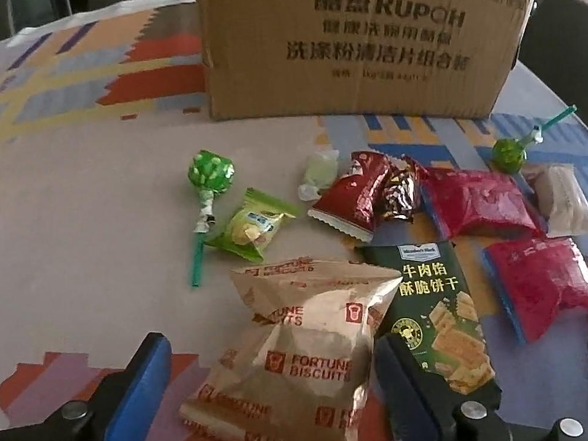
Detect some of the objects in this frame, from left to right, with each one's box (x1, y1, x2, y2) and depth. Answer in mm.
1. green lollipop: [188, 150, 235, 287]; 181 mm
2. green wrapped candy: [207, 188, 296, 263]; 164 mm
3. red candy packet: [308, 151, 391, 242]; 174 mm
4. dark green biscuit packet: [356, 241, 500, 408]; 143 mm
5. brown wrapped candy: [377, 157, 420, 221]; 175 mm
6. red candy packet: [422, 168, 544, 240]; 178 mm
7. green lollipop: [491, 105, 577, 174]; 205 mm

